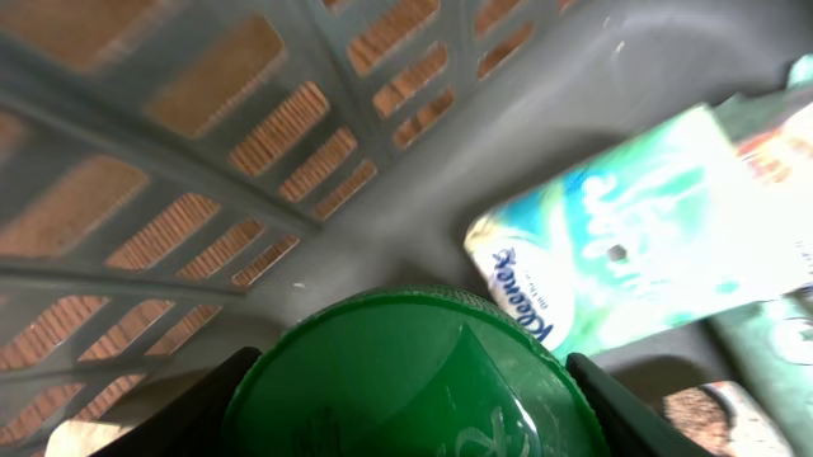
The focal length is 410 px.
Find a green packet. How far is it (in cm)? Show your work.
Location: (639, 245)
Edges: (588, 163), (670, 327)
Span in the image = sqrt((670 - 588)**2 + (327 - 163)**2) = 183 px
Actual span ~ 4.9 cm
Depth = focal length * actual span / span in the image = 410 * 4.9 / 183 = 11.0 cm
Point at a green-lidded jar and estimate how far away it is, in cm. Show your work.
Location: (408, 373)
Edges: (250, 371), (564, 371)
Span in the image = 564 - 250 = 314 px
Actual span ~ 5.2 cm
Depth = focal length * actual span / span in the image = 410 * 5.2 / 314 = 6.8 cm
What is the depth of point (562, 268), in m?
0.116
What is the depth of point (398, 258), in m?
0.155
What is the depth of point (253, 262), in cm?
13.0
